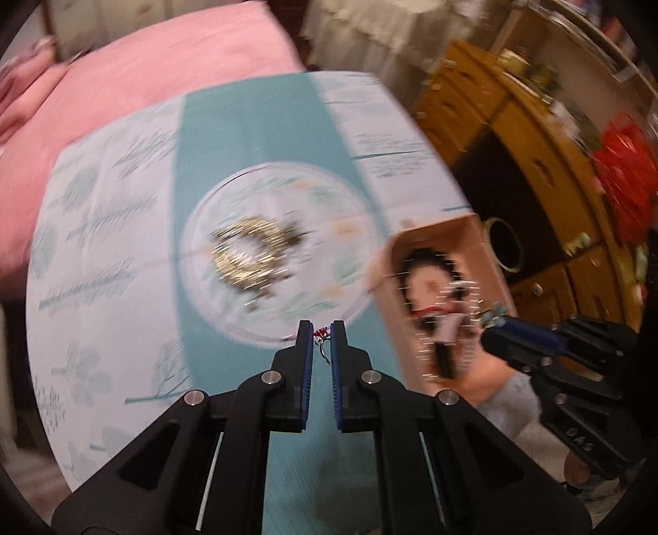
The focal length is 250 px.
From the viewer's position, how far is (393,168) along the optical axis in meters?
0.307

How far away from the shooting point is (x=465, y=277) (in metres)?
0.261

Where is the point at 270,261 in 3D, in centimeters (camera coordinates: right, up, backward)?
(-4.9, -0.2, -23.5)

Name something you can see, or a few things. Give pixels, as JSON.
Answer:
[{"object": "red charm", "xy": [321, 335]}]

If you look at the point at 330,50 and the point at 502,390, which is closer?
the point at 502,390

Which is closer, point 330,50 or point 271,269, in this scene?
point 271,269

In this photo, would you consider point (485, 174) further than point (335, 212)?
Yes

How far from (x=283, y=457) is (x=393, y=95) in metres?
1.268

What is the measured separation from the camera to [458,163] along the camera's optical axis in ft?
2.731

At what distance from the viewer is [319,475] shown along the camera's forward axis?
16.8cm

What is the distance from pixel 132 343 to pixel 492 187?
1.296 m

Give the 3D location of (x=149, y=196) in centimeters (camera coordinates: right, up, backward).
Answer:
(-20.7, 7.4, -24.5)

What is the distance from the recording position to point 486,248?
0.228 m

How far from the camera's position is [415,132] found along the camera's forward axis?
1.146 feet

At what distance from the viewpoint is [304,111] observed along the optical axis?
1.076 ft

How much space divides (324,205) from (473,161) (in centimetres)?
86.5

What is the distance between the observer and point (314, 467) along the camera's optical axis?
6.73 inches

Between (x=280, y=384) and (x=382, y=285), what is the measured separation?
150 mm
